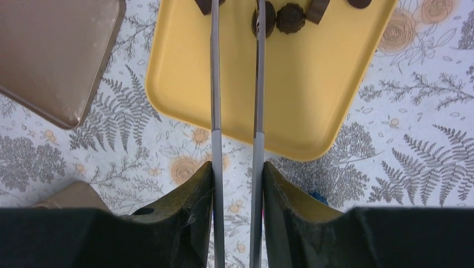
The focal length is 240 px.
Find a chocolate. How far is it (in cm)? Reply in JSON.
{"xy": [290, 15], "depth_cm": 23.4}
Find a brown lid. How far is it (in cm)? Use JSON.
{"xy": [58, 33], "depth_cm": 28.3}
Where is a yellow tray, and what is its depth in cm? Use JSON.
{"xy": [318, 58], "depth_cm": 25.2}
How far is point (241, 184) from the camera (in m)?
0.306
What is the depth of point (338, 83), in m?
0.256
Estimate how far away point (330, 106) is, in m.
0.263
